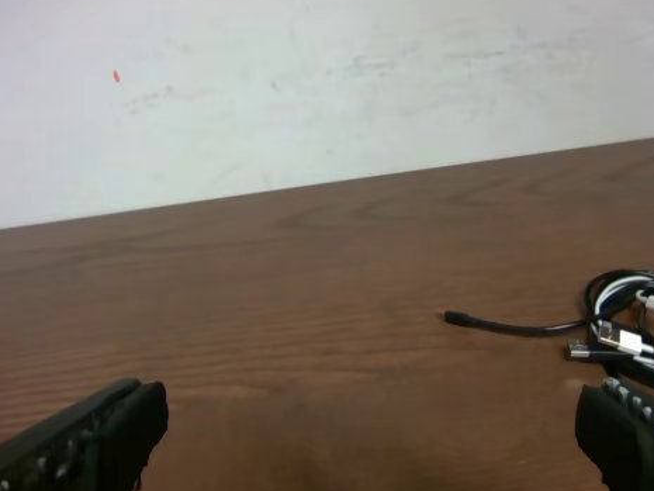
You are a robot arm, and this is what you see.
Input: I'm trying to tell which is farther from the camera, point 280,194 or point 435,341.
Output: Farther: point 280,194
